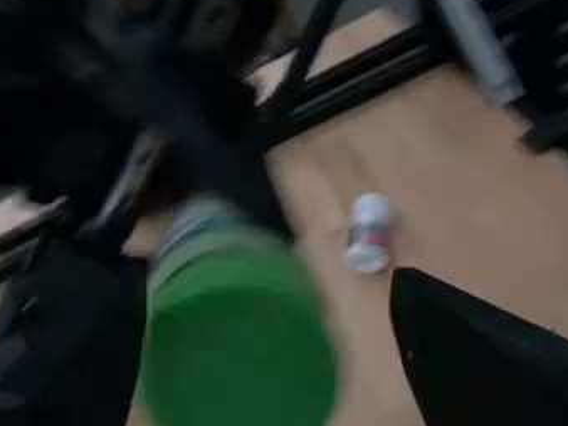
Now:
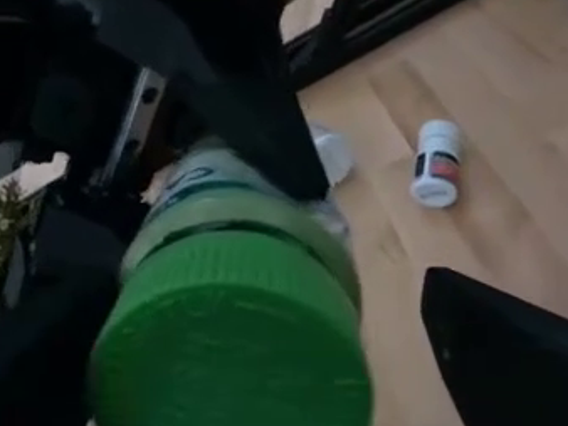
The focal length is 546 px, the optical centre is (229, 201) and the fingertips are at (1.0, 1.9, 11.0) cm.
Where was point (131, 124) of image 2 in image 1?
[127, 180]
